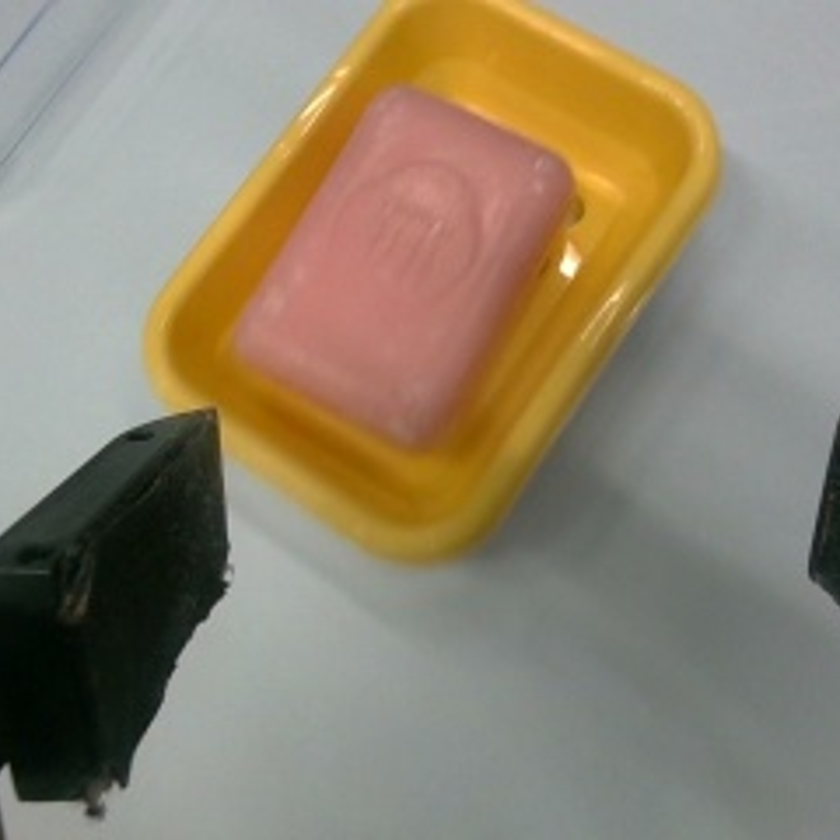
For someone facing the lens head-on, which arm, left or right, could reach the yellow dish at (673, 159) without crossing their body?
Left.
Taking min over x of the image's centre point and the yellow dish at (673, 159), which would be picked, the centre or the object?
The centre.
